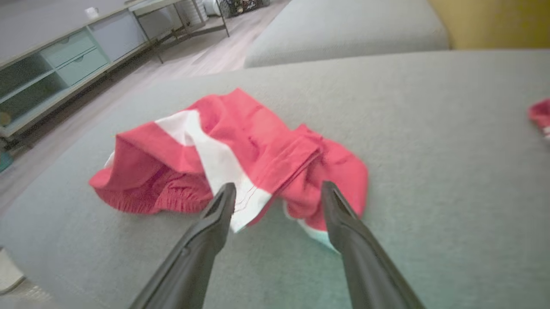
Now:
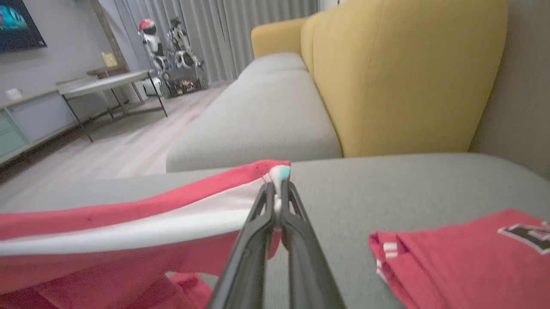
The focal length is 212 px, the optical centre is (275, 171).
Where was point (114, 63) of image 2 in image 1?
out of view
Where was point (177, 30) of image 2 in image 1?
out of view
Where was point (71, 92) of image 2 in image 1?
[141, 8]
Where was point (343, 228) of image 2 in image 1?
[490, 102]
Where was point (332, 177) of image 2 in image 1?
[464, 58]
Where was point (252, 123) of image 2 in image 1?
[340, 17]
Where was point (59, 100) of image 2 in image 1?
[130, 19]
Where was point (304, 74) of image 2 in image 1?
out of view
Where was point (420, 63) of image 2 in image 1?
out of view
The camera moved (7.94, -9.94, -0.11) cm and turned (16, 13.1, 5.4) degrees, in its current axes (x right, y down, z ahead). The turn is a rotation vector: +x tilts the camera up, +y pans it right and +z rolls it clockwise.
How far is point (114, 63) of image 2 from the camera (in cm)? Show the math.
Match in image 1: out of view, so can't triangulate
Depth by eye ≈ 260.9 cm
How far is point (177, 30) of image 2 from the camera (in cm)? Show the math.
Match in image 1: out of view, so can't triangulate
Depth by eye ≈ 293.3 cm
